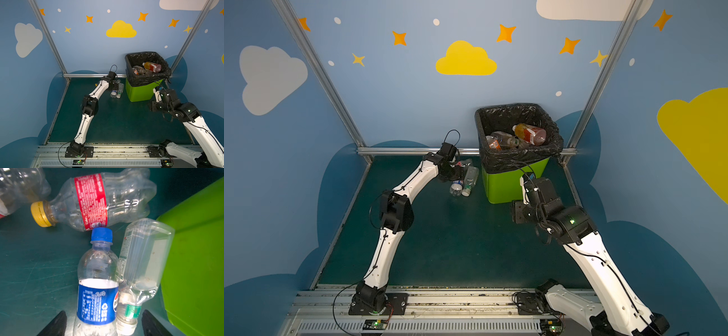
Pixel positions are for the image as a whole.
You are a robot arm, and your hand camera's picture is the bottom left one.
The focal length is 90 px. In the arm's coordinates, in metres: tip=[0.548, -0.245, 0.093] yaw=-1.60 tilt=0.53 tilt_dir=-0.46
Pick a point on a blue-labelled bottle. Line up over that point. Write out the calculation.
Blue-labelled bottle: at (97, 284)
Spot straight below the gripper: (99, 302)
Error right in the image ≈ -0.002 m
Error up in the image ≈ 0.020 m
Image right, in the arm's axes = (cos(yaw), sin(yaw)) = (cos(-1.60), sin(-1.60)) = (-0.029, -1.000)
Image up, in the arm's axes = (-sin(yaw), cos(yaw)) = (1.000, -0.029)
Move = error right × image right + error up × image up = -0.002 × (-0.029, -1.000) + 0.020 × (1.000, -0.029) = (0.020, 0.001) m
Target = tip + move = (0.548, -0.245) + (0.020, 0.001) = (0.568, -0.244) m
Distance to move = √(0.020² + 0.001²) = 0.02002 m
Lined up before the move (within 0.02 m)? 0.02002 ≥ 0.02, so no
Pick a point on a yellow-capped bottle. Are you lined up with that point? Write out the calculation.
Yellow-capped bottle: at (95, 201)
Spot straight below the gripper: (99, 302)
Error right in the image ≈ -0.006 m
Error up in the image ≈ 0.110 m
Image right, in the arm's axes = (cos(yaw), sin(yaw)) = (cos(-1.60), sin(-1.60)) = (-0.029, -1.000)
Image up, in the arm's axes = (-sin(yaw), cos(yaw)) = (1.000, -0.029)
Move = error right × image right + error up × image up = -0.006 × (-0.029, -1.000) + 0.110 × (1.000, -0.029) = (0.110, 0.003) m
Target = tip + move = (0.548, -0.245) + (0.110, 0.003) = (0.658, -0.242) m
Distance to move = √(0.110² + 0.003²) = 0.110 m
Lined up (within 0.02 m)? 0.110 ≥ 0.02, so no
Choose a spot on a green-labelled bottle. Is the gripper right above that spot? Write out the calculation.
Green-labelled bottle: at (141, 261)
Spot straight below the gripper: (99, 302)
Error right in the image ≈ 0.056 m
Error up in the image ≈ 0.046 m
Image right, in the arm's axes = (cos(yaw), sin(yaw)) = (cos(-1.60), sin(-1.60)) = (-0.029, -1.000)
Image up, in the arm's axes = (-sin(yaw), cos(yaw)) = (1.000, -0.029)
Move = error right × image right + error up × image up = 0.056 × (-0.029, -1.000) + 0.046 × (1.000, -0.029) = (0.044, -0.057) m
Target = tip + move = (0.548, -0.245) + (0.044, -0.057) = (0.592, -0.302) m
Distance to move = √(0.044² + (-0.057)²) = 0.072 m
Lined up (within 0.02 m)? 0.072 ≥ 0.02, so no
